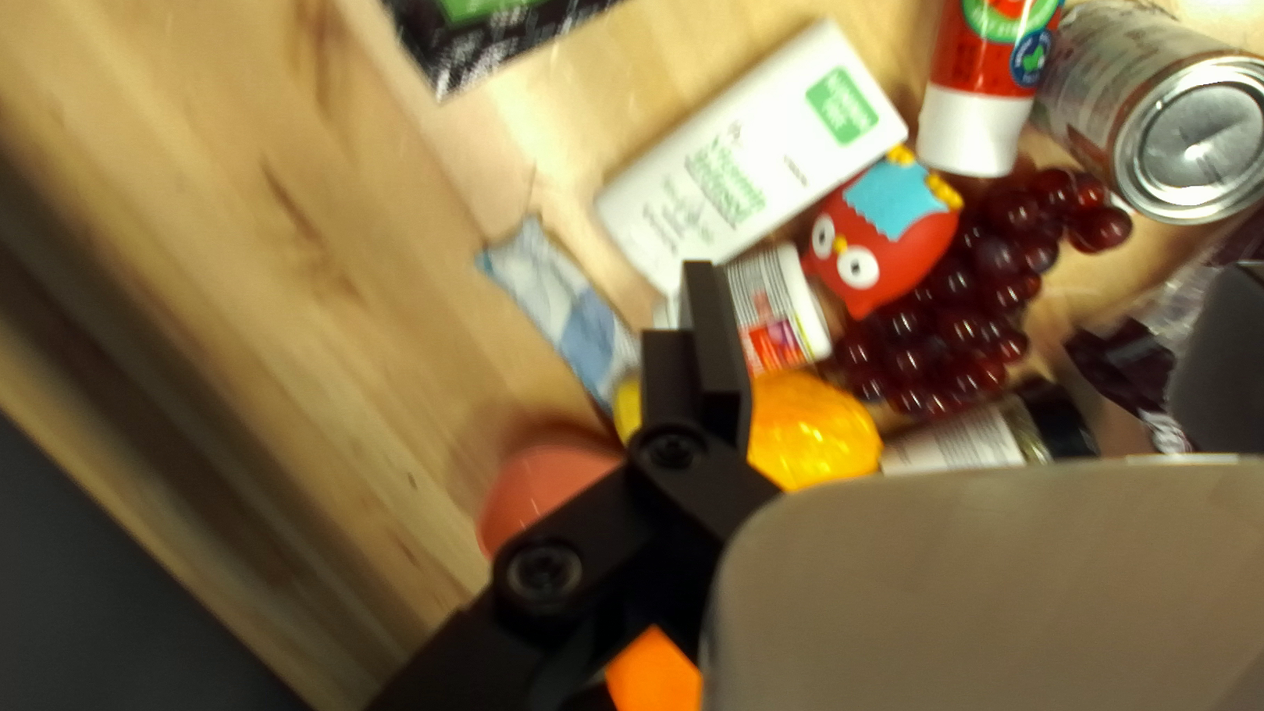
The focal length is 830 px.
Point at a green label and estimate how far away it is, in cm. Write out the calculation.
Pixel: (842, 104)
Edge pixels: (821, 77), (863, 135)
Apparent size = sqrt((863 - 821)^2 + (135 - 77)^2) = 72 px
Physical size: about 2.6 cm
Distance = focal length * physical size / apparent size = 830 * 2.6 / 72 = 30.0 cm
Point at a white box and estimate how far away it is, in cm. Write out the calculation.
Pixel: (651, 211)
Edge pixels: (620, 247), (870, 75)
Apparent size = sqrt((870 - 620)^2 + (247 - 75)^2) = 303 px
Physical size: about 11.5 cm
Distance = focal length * physical size / apparent size = 830 * 11.5 / 303 = 31.5 cm
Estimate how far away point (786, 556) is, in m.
0.072
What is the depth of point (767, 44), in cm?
32.5
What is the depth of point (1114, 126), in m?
0.253
